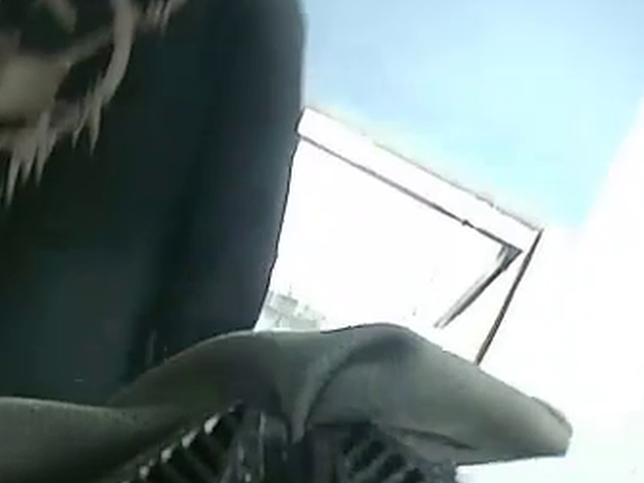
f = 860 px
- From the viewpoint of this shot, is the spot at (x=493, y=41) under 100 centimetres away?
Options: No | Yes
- No
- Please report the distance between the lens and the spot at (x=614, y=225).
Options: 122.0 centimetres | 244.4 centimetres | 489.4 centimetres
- 244.4 centimetres
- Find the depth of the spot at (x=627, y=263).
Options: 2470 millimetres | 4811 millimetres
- 2470 millimetres
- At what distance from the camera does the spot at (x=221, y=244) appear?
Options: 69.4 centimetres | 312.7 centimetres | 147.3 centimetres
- 69.4 centimetres
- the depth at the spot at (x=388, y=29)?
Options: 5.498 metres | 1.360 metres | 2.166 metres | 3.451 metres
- 2.166 metres
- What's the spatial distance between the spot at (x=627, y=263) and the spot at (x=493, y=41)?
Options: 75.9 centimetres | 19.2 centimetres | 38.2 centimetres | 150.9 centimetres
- 75.9 centimetres
